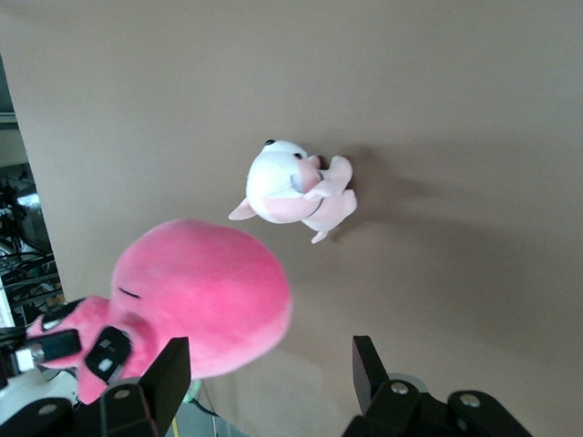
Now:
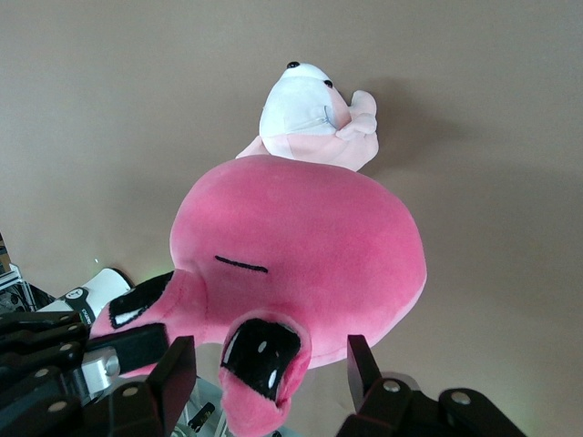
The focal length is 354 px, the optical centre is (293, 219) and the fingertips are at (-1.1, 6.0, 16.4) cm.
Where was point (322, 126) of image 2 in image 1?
[290, 191]
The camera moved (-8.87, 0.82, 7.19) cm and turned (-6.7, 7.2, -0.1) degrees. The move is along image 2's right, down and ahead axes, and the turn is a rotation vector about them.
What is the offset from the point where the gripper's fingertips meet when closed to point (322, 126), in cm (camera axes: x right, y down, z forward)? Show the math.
In image 1: (290, 191)
Lens distortion: small
With the camera's turn undone = (290, 191) rotated by (6.7, -7.2, 0.1) degrees = (245, 148)
Shift in x = 245 - 322 = -77 px
Pixels from centre = 245 - 293 = -48 px
Depth = (focal length × move right - pixels from centre × move ahead) / shift = (354 × (-8.87) - (-48) × 7.19) / (-77) = (-3139.98 - (-345.12)) / (-77) = -2794.86 / (-77) = 36.3 cm
Right of the camera ≈ 2.9 cm
Down from the camera ≈ -9.7 cm
Offset = (right, down, depth) - fingertips = (2.9, -9.7, 36.3) - (-1.1, 6.0, 16.4) = (4.0, -15.7, 19.9) cm
Between the fingers? no
